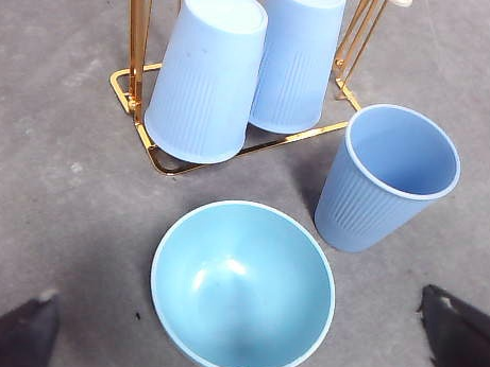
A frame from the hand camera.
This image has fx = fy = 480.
If this photo were rotated 90 degrees counterclockwise, would the placed cup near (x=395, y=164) end up nearer the top or bottom? Answer: Top.
Should someone push the placed cup rightward, as the camera sees it, to bring it within the gripper's reach? Answer: No.
